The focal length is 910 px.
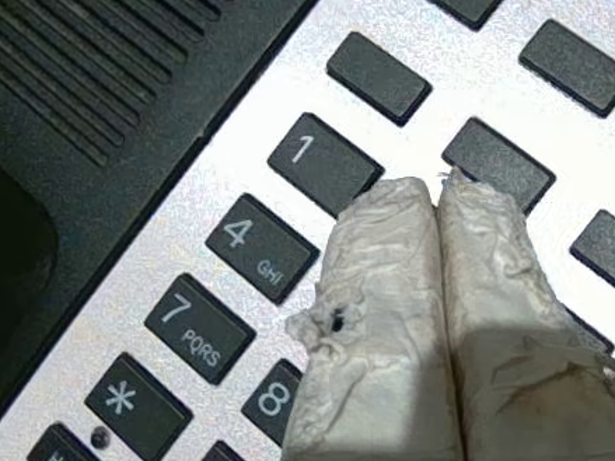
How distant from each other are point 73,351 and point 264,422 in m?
0.03

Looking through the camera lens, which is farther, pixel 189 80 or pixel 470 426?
pixel 189 80

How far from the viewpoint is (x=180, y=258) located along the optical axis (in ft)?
0.45

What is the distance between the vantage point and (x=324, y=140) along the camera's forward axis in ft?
0.43

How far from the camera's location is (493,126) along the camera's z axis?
126mm

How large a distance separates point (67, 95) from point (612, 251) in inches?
3.44

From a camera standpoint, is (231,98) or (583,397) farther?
(231,98)

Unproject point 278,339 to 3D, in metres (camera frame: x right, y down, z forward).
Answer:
(-0.004, 0.016, 0.130)

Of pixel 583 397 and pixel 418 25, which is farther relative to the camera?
pixel 418 25

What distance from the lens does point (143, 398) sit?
0.439ft

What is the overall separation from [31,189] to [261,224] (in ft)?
0.13

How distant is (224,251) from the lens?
13.3 cm

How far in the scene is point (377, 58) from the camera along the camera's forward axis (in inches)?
5.16

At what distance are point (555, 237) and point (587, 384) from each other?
4.3cm

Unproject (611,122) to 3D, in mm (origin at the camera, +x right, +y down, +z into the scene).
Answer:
(41, -15, 122)

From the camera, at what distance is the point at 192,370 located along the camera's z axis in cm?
13.2

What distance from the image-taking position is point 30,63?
0.15 meters

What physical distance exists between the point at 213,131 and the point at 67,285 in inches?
1.28

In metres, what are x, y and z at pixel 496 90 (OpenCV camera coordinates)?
(0.027, -0.019, 0.127)

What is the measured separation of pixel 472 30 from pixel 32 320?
79 millimetres

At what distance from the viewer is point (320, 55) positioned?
13.5 centimetres
